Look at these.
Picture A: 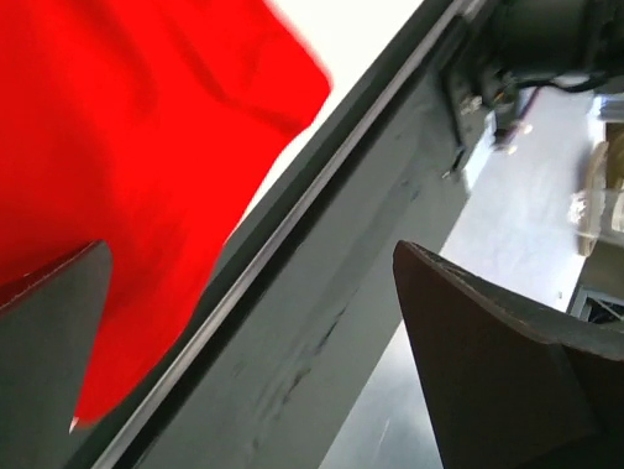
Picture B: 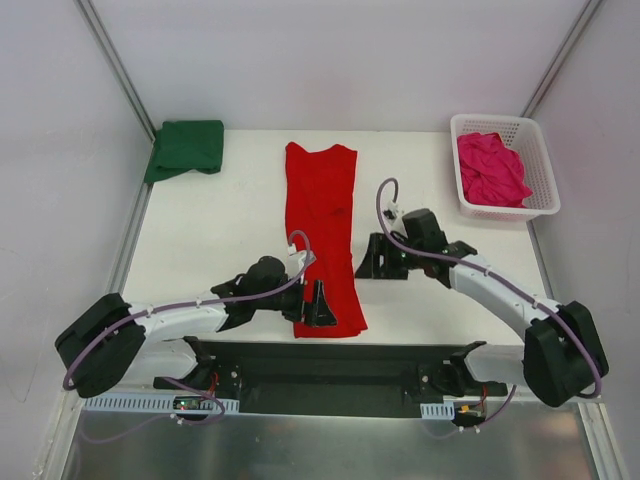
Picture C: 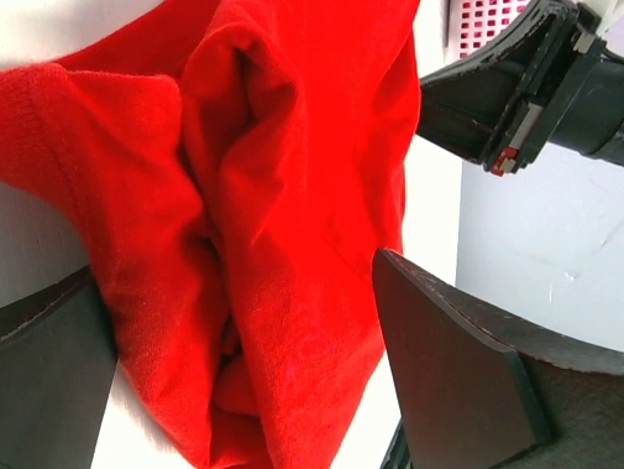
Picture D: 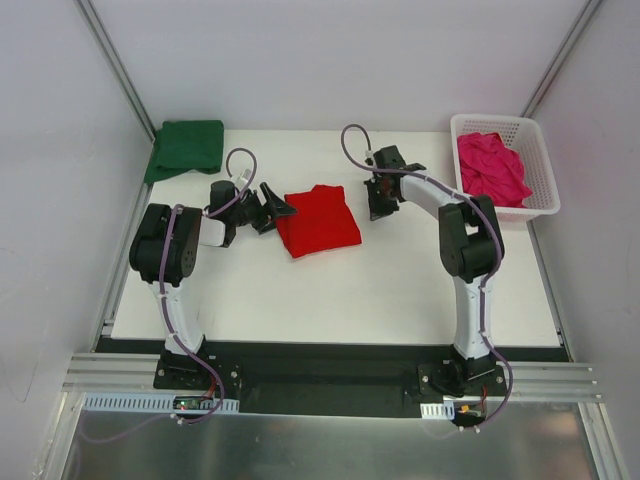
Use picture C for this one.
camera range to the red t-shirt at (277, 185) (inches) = 5.3
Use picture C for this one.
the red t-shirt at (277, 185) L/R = right
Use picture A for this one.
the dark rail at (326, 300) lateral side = right
